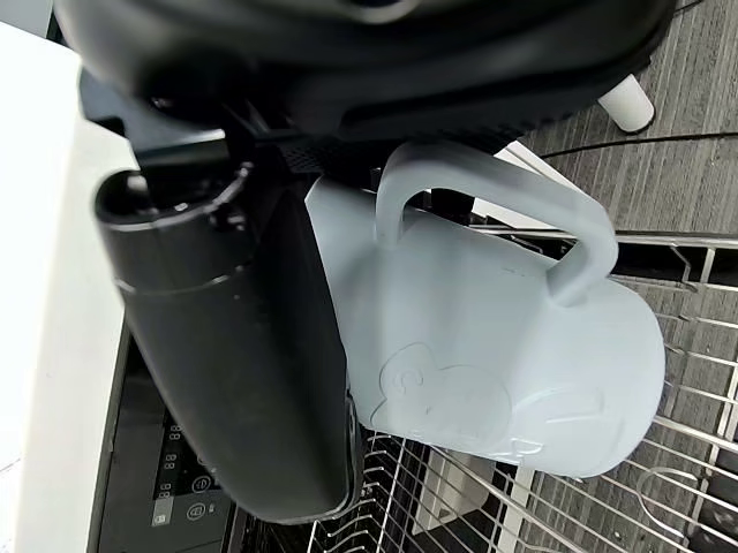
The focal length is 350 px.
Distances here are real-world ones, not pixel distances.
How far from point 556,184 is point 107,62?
8.3cm

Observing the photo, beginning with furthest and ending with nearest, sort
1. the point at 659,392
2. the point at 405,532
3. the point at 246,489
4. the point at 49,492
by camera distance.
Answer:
the point at 405,532
the point at 49,492
the point at 659,392
the point at 246,489

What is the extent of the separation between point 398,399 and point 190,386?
56 millimetres

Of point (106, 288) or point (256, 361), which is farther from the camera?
point (106, 288)

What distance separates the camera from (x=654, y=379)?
100 mm

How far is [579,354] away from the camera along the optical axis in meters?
0.100

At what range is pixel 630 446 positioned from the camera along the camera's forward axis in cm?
9.9

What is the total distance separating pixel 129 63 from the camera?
0.042 metres

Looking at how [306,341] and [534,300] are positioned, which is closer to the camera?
[306,341]

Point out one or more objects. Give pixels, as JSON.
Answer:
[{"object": "mug", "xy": [496, 347]}]

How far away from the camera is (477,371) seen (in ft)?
0.325

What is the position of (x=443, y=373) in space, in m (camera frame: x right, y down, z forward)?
(0.022, 0.025, 0.098)

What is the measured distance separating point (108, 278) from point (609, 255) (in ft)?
0.790

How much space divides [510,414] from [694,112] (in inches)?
29.56

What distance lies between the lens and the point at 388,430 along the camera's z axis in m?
0.102

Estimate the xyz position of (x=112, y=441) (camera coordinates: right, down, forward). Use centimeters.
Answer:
(-16.1, 10.0, 22.1)

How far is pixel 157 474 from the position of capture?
0.252 metres

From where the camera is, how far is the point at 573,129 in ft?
2.324
